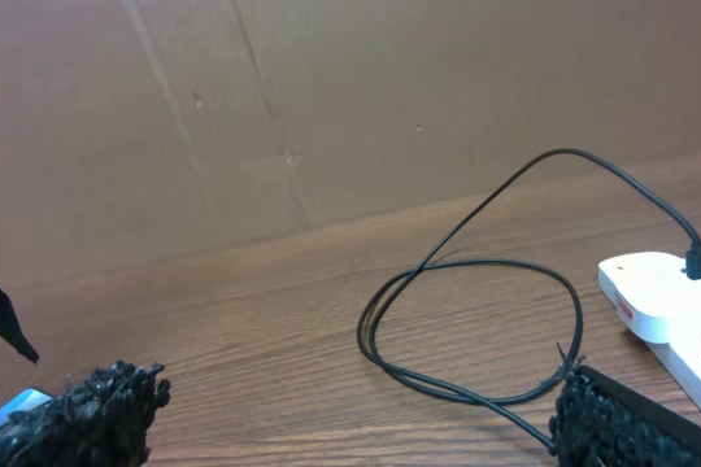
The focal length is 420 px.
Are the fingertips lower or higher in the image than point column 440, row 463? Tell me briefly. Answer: The fingertips are higher in the image.
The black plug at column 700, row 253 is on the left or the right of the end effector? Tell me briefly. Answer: From what I can see, right.
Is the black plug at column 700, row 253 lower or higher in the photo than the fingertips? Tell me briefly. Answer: The black plug at column 700, row 253 is higher in the photo.
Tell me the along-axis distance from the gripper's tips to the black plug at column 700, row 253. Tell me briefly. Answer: About 6.4 inches, forward only.
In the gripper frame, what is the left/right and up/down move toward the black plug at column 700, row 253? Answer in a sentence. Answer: Move 8.3 inches right and 2.0 inches down.
